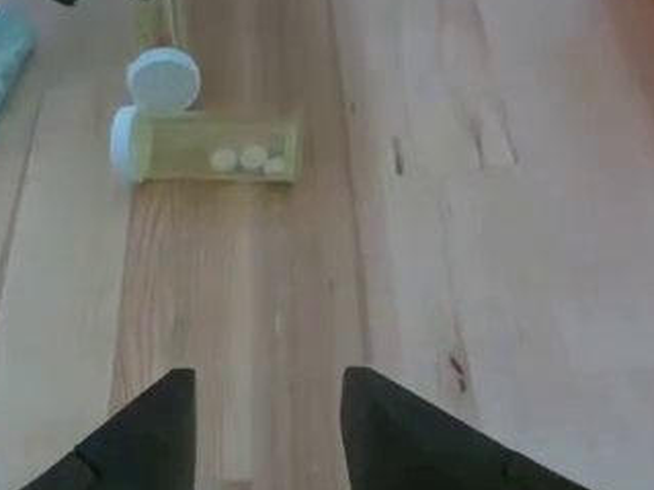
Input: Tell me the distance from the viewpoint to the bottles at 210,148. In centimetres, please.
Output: 23.8 centimetres or so.
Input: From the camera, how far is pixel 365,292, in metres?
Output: Approximately 0.208 metres.
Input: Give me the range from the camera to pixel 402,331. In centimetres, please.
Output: That's 20.1 centimetres.
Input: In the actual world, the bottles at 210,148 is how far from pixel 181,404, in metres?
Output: About 0.162 metres apart.
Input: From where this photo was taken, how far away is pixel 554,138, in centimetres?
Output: Its depth is about 23.6 centimetres.
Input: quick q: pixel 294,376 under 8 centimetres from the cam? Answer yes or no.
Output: No.
